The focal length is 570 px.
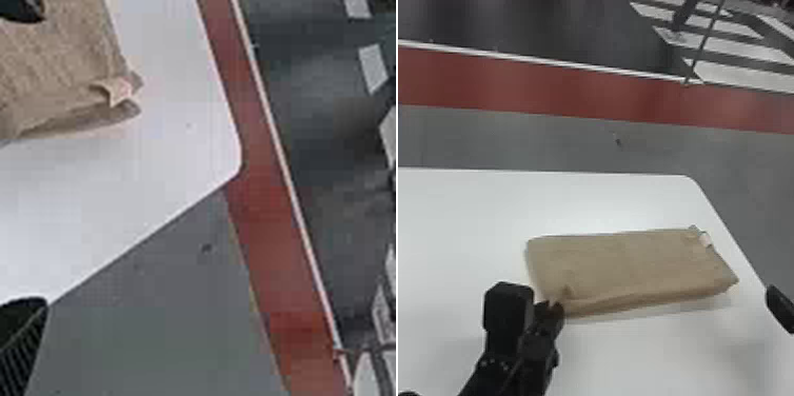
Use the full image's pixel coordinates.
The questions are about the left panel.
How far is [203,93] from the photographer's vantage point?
572 millimetres

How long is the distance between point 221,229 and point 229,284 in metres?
0.238

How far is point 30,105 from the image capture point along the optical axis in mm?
321

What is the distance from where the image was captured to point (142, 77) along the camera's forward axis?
0.481 metres

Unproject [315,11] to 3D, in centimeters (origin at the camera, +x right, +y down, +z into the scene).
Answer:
(107.8, -170.0, 500.8)

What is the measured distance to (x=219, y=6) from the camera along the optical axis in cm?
300.3

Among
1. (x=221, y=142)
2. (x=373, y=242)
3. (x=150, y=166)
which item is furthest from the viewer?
(x=373, y=242)

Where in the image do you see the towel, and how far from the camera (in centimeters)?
(19,43), 32.8 centimeters

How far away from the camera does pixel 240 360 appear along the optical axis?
7.857ft

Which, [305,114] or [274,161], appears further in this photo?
[305,114]

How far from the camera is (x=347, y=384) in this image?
3.542 m

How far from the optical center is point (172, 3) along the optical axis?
0.553 m

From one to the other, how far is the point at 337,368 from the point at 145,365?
1.968 metres

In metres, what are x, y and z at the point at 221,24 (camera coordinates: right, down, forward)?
(0.130, -0.928, 3.003)

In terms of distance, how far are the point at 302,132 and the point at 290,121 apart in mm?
265

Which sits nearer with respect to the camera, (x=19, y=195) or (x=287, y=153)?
(x=19, y=195)

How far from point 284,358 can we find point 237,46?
167.0 centimetres

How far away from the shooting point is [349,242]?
4337 millimetres
